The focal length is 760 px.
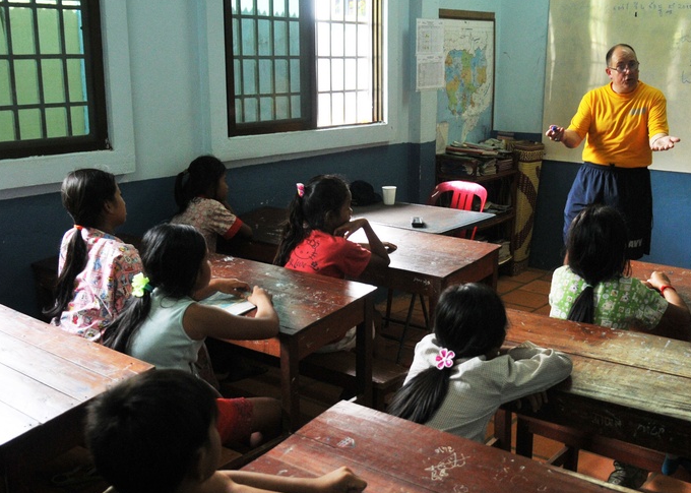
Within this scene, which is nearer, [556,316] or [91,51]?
[556,316]

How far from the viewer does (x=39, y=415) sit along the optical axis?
1776 millimetres

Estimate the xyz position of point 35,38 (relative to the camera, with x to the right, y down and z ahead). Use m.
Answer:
(-1.30, -0.87, 3.17)

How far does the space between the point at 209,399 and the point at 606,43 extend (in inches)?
187

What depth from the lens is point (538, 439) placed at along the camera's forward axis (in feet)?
10.2

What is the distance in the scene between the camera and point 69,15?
3.27 m

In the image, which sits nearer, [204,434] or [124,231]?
[204,434]

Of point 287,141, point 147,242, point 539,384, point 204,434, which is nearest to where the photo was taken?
point 204,434

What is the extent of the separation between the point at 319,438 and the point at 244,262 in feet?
5.17

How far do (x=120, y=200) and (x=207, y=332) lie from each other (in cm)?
72

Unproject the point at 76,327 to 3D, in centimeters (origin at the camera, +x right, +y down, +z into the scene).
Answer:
(-89, 27, 250)

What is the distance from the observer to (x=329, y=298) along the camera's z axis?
8.58ft

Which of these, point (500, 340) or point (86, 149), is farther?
point (86, 149)

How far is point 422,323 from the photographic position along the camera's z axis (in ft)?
14.7

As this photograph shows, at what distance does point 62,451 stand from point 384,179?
3.38 metres

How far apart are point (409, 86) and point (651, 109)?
168 centimetres

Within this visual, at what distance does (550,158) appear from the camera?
5608 mm

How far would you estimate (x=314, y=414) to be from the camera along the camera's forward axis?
10.5 feet

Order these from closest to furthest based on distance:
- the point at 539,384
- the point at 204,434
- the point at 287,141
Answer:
the point at 204,434 → the point at 539,384 → the point at 287,141

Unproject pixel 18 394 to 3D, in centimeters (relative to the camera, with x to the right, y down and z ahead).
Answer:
(-81, 37, 188)

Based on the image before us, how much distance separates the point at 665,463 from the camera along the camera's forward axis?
217 centimetres

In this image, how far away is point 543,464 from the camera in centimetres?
152

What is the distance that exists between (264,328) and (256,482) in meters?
0.90
